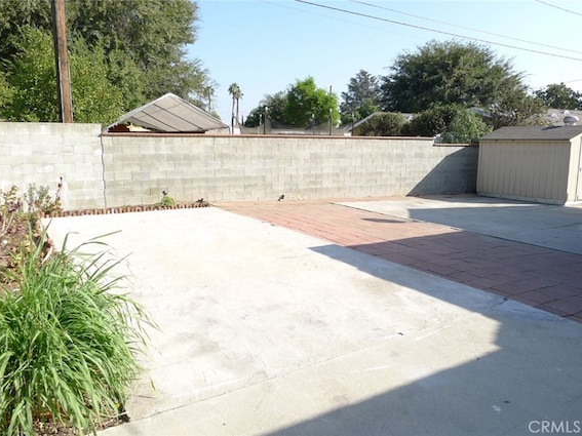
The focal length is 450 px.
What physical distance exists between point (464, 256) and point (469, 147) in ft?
30.9

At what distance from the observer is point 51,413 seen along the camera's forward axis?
7.25 feet

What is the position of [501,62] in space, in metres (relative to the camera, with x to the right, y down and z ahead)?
(14.75, -10.94, 31.93)

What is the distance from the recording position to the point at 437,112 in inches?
855

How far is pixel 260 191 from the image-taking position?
11.3 metres

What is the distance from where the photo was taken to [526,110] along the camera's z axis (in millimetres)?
20673

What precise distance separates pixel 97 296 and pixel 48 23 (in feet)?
61.5

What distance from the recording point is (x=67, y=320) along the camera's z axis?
2.48m

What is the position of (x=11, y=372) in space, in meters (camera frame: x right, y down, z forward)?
(-1.36, 0.76, 2.20)

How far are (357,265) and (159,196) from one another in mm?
5715

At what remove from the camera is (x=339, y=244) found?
672 centimetres

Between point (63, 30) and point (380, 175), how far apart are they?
8598mm

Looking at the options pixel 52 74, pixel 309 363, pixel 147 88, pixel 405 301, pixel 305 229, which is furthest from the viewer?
pixel 147 88

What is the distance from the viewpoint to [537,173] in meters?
12.8

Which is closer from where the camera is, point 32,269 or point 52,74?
point 32,269

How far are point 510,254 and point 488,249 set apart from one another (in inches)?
13.5

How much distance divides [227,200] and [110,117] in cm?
521

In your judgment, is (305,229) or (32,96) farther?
(32,96)

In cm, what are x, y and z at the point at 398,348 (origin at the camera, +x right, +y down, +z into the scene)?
(81, 97, 340)

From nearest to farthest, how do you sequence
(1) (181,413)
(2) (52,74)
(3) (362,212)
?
(1) (181,413), (3) (362,212), (2) (52,74)

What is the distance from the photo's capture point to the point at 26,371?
221 cm

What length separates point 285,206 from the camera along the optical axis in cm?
1050

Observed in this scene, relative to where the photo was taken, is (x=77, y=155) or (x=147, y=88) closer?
(x=77, y=155)
